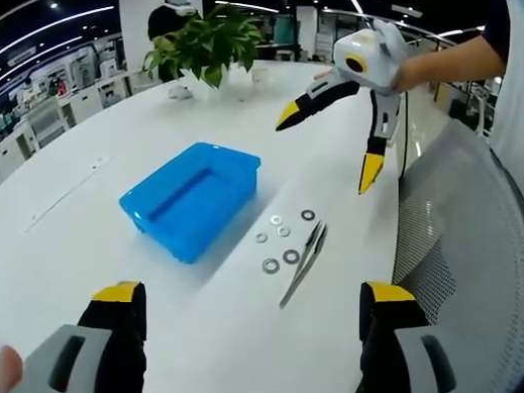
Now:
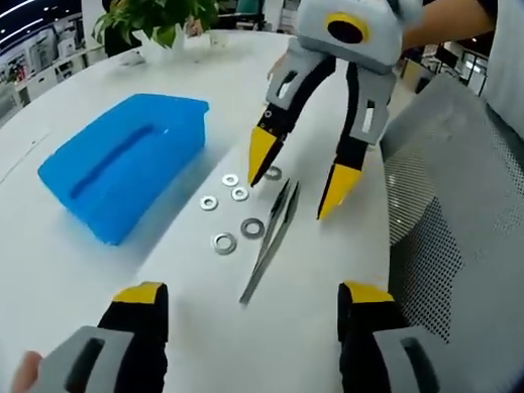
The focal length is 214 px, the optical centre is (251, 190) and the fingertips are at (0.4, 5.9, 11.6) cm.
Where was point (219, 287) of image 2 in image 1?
[265, 295]
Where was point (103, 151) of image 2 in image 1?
[173, 187]
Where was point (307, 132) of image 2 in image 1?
[336, 179]
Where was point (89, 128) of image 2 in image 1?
[162, 170]
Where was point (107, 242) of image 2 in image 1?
[182, 261]
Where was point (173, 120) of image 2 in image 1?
[231, 169]
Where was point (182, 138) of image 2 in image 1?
[239, 185]
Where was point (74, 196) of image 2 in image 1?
[152, 222]
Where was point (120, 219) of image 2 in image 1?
[194, 244]
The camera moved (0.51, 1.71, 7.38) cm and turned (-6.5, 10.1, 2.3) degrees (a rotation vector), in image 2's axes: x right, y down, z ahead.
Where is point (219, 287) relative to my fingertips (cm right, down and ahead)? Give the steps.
Match in image 1: (265, 295)
Lens distortion: too large to triangulate
Depth ≈ 13.7 cm
Right of the camera ≈ -2.2 cm
Down from the camera ≈ 6.8 cm
From the fingertips = (right, down, depth) − fingertips = (-2.2, 6.8, 13.7) − (0.4, 5.9, 11.6) = (-2.6, 0.9, 2.1) cm
Would closing now pinch that exact spot? no
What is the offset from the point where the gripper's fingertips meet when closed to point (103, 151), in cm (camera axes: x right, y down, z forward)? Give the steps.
Match in image 1: (173, 187)
Lens distortion: too large to triangulate
Depth ≈ 21.2 cm
Right of the camera ≈ -18.0 cm
Down from the camera ≈ -4.8 cm
From the fingertips = (right, down, depth) − fingertips = (-18.0, -4.8, 21.2) − (0.4, 5.9, 11.6) = (-18.4, -10.7, 9.6) cm
Would closing now pinch that exact spot? no
